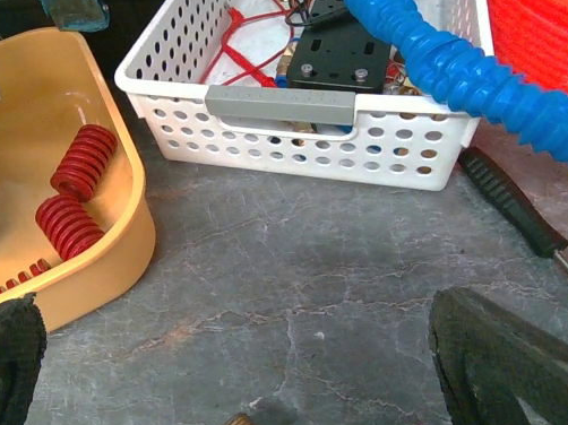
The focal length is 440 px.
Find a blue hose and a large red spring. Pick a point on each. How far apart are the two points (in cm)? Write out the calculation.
Blue hose: pixel (465, 79), depth ≈ 18.4 cm
Large red spring: pixel (85, 161), depth ≈ 30.7 cm
Difference in the image plane ≈ 20.0 cm
Depth difference = 30.7 − 18.4 = 12.3 cm
Total distance = √(difference in the image plane² + depth difference²) = √(20.0² + 12.3²) = 23.5 cm
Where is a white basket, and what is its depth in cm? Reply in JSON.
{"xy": [405, 141], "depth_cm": 23.9}
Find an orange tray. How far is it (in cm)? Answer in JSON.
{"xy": [0, 156], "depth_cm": 35.8}
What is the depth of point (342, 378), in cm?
21.3
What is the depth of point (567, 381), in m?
0.057
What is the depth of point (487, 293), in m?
0.227
